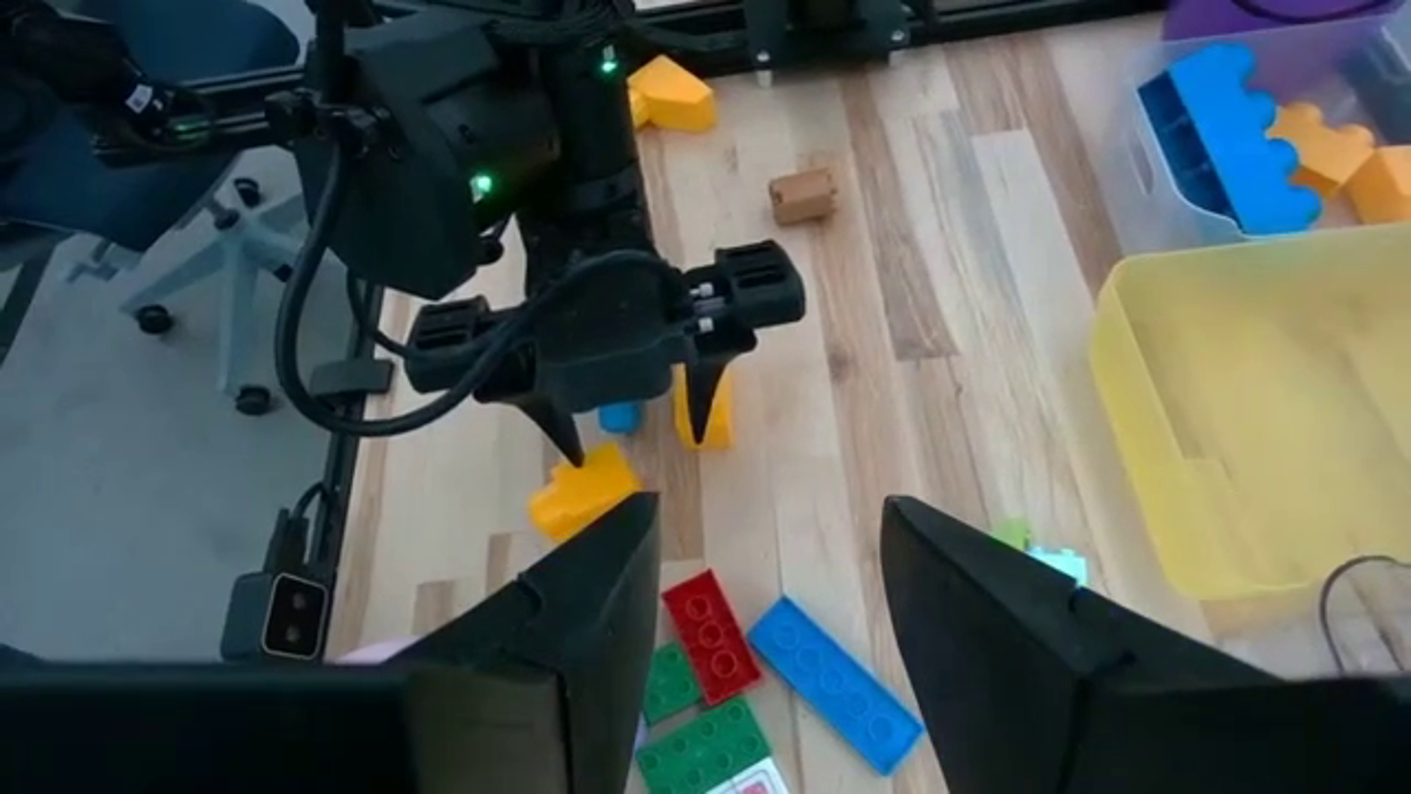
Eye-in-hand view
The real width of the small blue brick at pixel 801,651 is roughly 1.2 in.
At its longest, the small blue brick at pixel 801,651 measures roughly 3.8 in.
